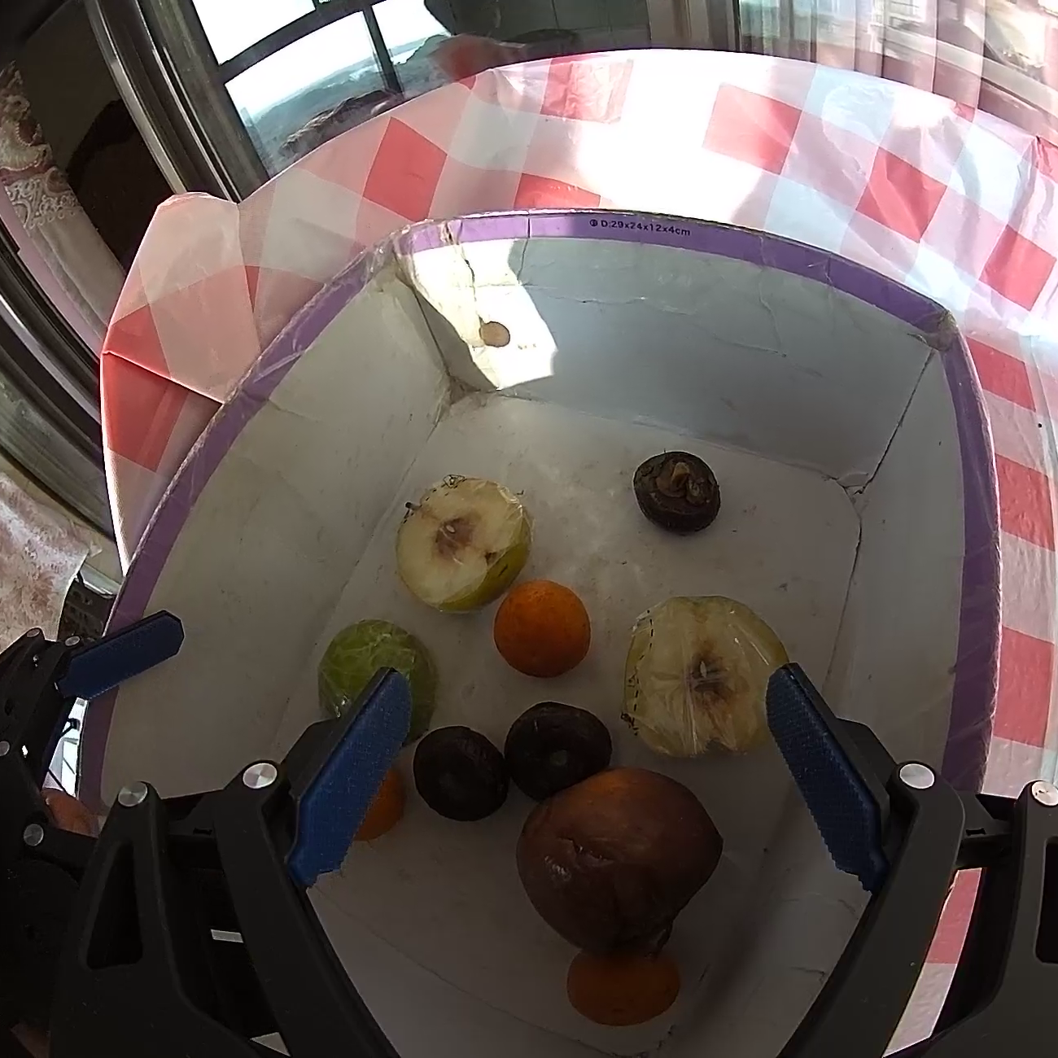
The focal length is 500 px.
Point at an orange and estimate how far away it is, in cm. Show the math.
Position in the image: (544, 626)
Edge pixels: (493, 628), (590, 628)
Size in pixels = 590 - 493 = 97 px
Real size ~ 3.9 cm
Distance from the camera = focal length * real size / size in pixels = 500 * 3.9 / 97 = 20.1 cm
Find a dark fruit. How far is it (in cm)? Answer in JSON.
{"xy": [557, 744], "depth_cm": 17.3}
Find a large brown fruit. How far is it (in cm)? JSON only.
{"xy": [620, 850], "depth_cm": 12.3}
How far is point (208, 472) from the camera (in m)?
0.157
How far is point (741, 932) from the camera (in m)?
0.146
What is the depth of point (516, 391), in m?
0.276
